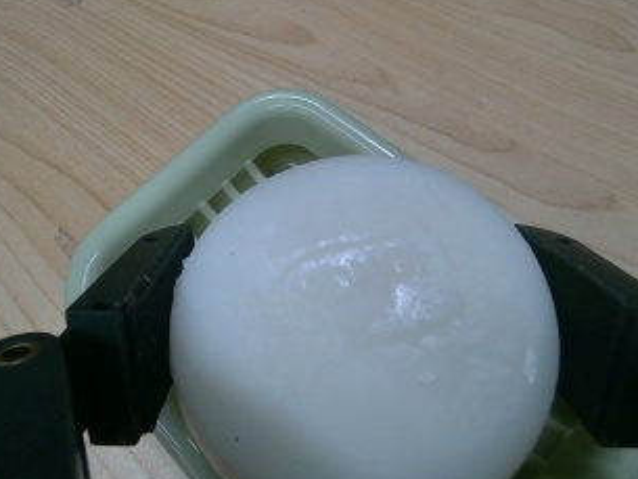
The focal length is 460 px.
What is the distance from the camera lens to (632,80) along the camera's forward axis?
0.153 meters

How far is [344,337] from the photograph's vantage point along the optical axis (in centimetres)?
6.9

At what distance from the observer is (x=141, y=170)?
0.514 feet

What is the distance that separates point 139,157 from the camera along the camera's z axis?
159 mm

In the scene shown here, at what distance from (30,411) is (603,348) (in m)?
0.082

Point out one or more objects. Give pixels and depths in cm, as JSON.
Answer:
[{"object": "round white soap bar", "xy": [362, 323], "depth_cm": 7.0}, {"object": "pale green slatted soap dish", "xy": [185, 185], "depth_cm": 11.9}]

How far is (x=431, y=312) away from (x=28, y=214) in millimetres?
146

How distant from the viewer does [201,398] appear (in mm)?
72

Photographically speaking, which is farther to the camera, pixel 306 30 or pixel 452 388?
pixel 306 30

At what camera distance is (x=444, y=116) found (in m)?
0.154

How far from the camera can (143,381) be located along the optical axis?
2.83 inches

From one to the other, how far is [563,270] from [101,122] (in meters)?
0.158

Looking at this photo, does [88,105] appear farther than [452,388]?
Yes

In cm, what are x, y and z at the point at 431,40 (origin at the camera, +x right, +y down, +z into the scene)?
(4.1, -7.3, 16.7)

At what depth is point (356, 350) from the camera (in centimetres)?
6.9

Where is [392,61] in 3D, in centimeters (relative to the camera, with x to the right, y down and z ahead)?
(2.6, -6.5, 16.5)

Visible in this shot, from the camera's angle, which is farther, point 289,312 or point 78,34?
point 78,34

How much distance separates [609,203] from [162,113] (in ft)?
0.499
